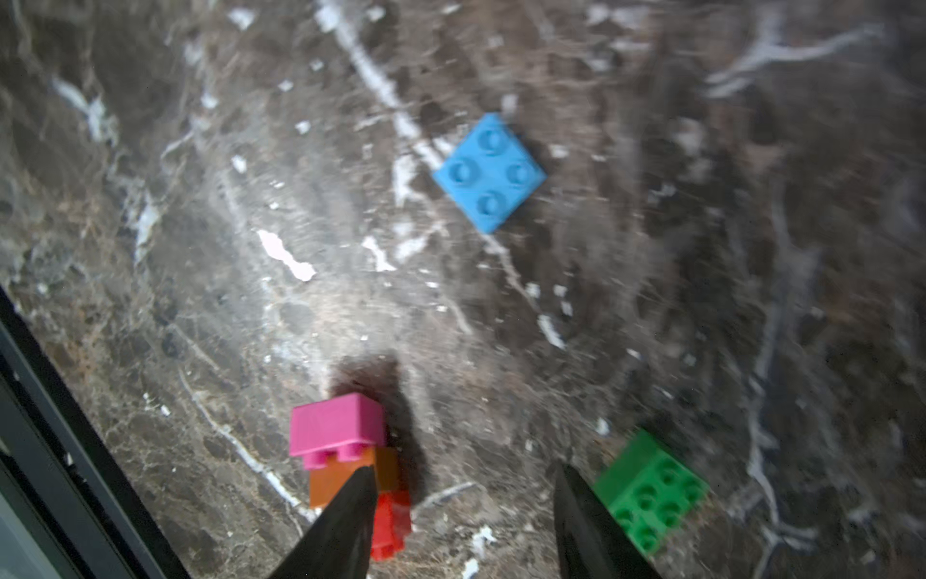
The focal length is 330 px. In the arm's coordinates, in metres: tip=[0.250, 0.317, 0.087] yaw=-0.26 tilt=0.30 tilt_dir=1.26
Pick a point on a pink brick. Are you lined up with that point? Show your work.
Pink brick: at (339, 425)
Where the gripper would land: (458, 377)
Error right in the picture: about -0.052 m
Error up in the picture: about -0.009 m
Picture right, in the arm's axes = (cos(yaw), sin(yaw)) = (cos(-0.26), sin(-0.26)) = (0.966, -0.257)
Picture up, in the arm's axes = (-sin(yaw), cos(yaw)) = (0.257, 0.966)
Move = error right * picture right + error up * picture up = -0.052 * (0.966, -0.257) + (-0.009) * (0.257, 0.966) = (-0.053, 0.005) m
New position = tip + move = (0.250, 0.317) + (-0.053, 0.005) = (0.197, 0.322) m
Distance to move = sqrt((-0.053)^2 + 0.005^2) = 0.053 m
Lined up (within 0.02 m)? 0.053 >= 0.02, so no
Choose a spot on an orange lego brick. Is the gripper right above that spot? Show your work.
Orange lego brick: at (326, 479)
Where the gripper would land: (458, 377)
Error right in the picture: about -0.059 m
Error up in the picture: about -0.032 m
Picture right, in the arm's axes = (cos(yaw), sin(yaw)) = (cos(-0.26), sin(-0.26)) = (0.966, -0.257)
Picture up, in the arm's axes = (-sin(yaw), cos(yaw)) = (0.257, 0.966)
Move = error right * picture right + error up * picture up = -0.059 * (0.966, -0.257) + (-0.032) * (0.257, 0.966) = (-0.065, -0.016) m
New position = tip + move = (0.250, 0.317) + (-0.065, -0.016) = (0.185, 0.301) m
Distance to move = sqrt((-0.065)^2 + (-0.016)^2) = 0.067 m
Lined up (within 0.02 m)? 0.067 >= 0.02, so no
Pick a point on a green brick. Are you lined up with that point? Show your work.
Green brick: at (647, 489)
Where the gripper would land: (458, 377)
Error right in the picture: about 0.094 m
Error up in the picture: about -0.046 m
Picture right, in the arm's axes = (cos(yaw), sin(yaw)) = (cos(-0.26), sin(-0.26)) = (0.966, -0.257)
Picture up, in the arm's axes = (-sin(yaw), cos(yaw)) = (0.257, 0.966)
Move = error right * picture right + error up * picture up = 0.094 * (0.966, -0.257) + (-0.046) * (0.257, 0.966) = (0.079, -0.069) m
New position = tip + move = (0.250, 0.317) + (0.079, -0.069) = (0.329, 0.248) m
Distance to move = sqrt(0.079^2 + (-0.069)^2) = 0.105 m
Lined up (within 0.02 m)? 0.105 >= 0.02, so no
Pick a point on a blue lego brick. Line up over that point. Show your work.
Blue lego brick: at (490, 173)
Where the gripper would land: (458, 377)
Error right in the picture: about 0.012 m
Error up in the picture: about 0.091 m
Picture right, in the arm's axes = (cos(yaw), sin(yaw)) = (cos(-0.26), sin(-0.26)) = (0.966, -0.257)
Picture up, in the arm's axes = (-sin(yaw), cos(yaw)) = (0.257, 0.966)
Move = error right * picture right + error up * picture up = 0.012 * (0.966, -0.257) + 0.091 * (0.257, 0.966) = (0.035, 0.085) m
New position = tip + move = (0.250, 0.317) + (0.035, 0.085) = (0.285, 0.402) m
Distance to move = sqrt(0.035^2 + 0.085^2) = 0.092 m
Lined up before the move (within 0.02 m)? 0.092 >= 0.02, so no
